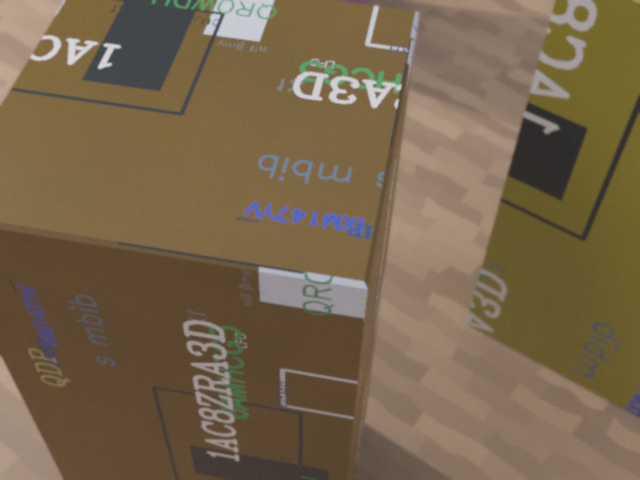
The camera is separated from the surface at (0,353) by 7 inches.
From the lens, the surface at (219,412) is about 7 inches away.
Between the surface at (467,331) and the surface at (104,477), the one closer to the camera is the surface at (104,477).
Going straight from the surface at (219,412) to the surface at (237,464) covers 1 inch.
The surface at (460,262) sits 15 inches from the camera.
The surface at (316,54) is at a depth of 7 inches.
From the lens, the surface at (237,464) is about 8 inches away.
